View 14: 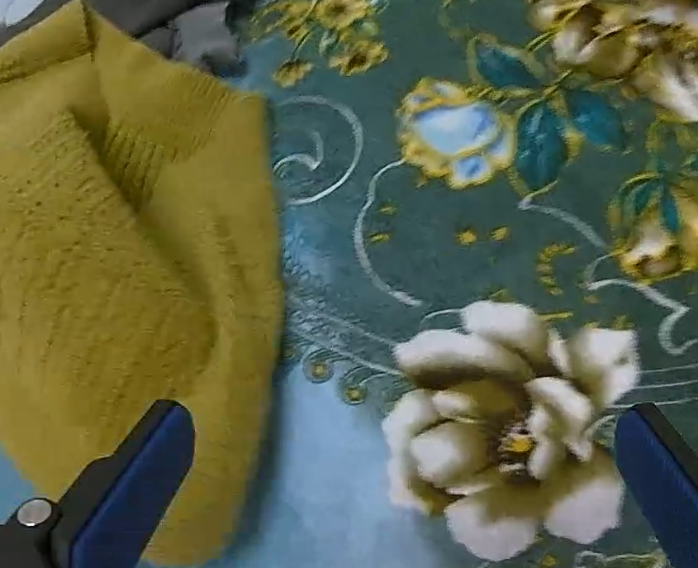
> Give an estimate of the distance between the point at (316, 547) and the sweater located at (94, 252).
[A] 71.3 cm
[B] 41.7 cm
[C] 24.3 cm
C
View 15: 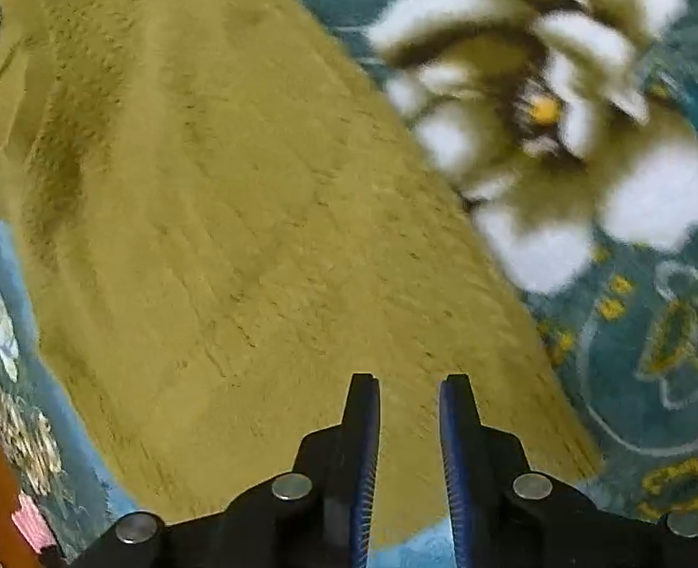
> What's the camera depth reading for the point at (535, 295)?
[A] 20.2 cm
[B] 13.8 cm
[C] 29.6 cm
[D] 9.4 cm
A
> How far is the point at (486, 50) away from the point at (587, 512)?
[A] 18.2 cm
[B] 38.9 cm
A
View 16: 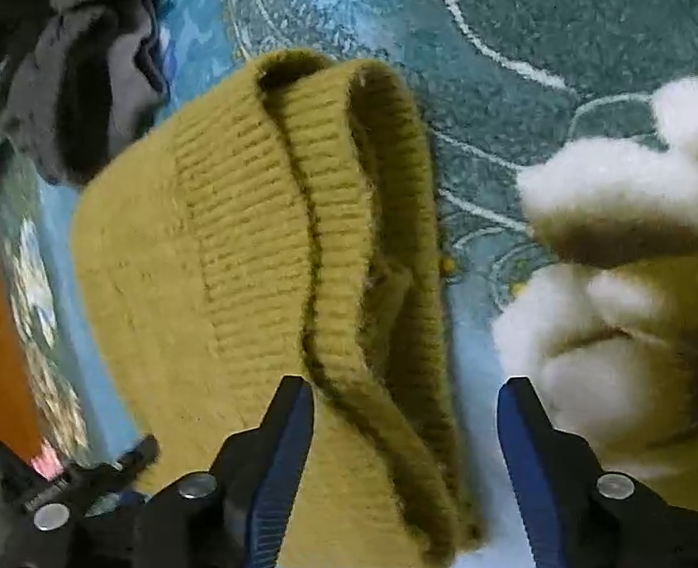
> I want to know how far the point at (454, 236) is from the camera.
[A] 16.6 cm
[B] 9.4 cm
A
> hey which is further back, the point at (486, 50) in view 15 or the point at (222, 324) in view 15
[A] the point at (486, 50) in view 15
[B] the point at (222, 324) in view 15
B
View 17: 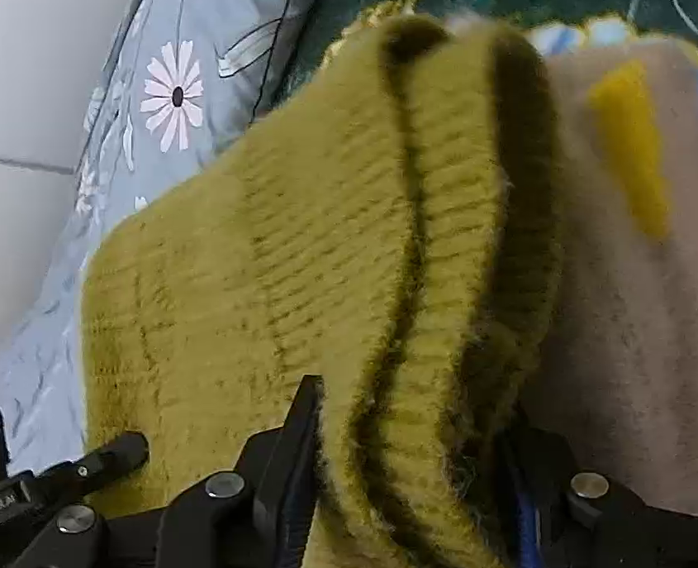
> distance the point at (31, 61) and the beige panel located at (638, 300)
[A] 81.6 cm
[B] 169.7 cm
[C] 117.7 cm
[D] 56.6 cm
B
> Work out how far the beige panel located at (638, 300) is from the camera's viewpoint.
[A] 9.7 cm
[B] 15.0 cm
A
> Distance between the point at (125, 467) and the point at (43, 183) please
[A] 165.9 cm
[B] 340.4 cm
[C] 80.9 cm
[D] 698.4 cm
A
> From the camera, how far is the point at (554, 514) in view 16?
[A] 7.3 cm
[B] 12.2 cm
A
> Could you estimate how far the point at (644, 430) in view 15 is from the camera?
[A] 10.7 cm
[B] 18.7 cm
B
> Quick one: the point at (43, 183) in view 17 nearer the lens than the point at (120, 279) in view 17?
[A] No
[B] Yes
A
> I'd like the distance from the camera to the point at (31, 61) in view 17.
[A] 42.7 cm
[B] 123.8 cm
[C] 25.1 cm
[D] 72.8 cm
B
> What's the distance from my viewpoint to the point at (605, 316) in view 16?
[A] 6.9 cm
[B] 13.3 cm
B
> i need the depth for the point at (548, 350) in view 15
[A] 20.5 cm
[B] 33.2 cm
A
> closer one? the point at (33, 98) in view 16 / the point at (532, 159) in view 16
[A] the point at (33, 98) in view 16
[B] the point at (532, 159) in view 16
B
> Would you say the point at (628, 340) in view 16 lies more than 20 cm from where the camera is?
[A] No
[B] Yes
A
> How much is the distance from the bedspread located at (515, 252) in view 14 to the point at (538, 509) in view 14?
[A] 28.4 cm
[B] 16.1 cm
B
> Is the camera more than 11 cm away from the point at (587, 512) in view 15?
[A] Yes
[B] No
B
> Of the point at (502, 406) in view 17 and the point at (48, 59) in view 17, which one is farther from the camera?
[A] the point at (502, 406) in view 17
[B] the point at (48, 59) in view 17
B
